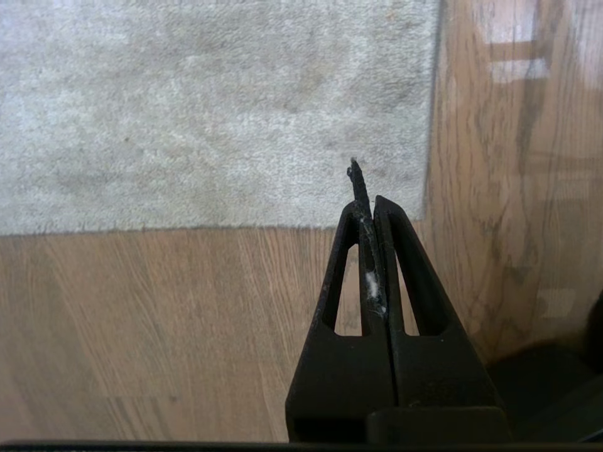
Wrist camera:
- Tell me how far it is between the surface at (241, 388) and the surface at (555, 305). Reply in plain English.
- Approximately 45.6 centimetres.
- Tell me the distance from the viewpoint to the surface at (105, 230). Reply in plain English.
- It's about 52.8 centimetres away.
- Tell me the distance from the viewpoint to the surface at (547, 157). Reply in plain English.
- Around 43.6 centimetres.
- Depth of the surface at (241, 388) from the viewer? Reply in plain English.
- Roughly 61.2 centimetres.
